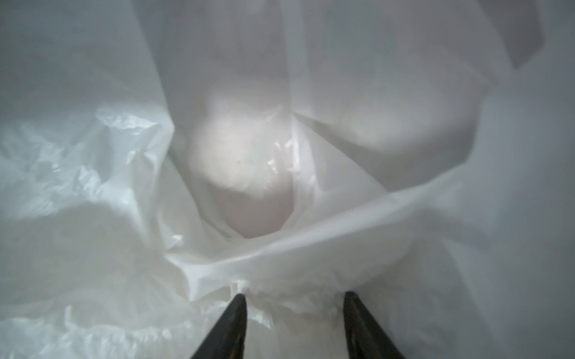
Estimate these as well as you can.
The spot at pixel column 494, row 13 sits 3 in from the camera.
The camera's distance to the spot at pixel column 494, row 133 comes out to 3 in.
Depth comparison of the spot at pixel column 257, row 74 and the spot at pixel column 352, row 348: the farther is the spot at pixel column 257, row 74.
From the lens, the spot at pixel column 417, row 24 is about 4 in away.
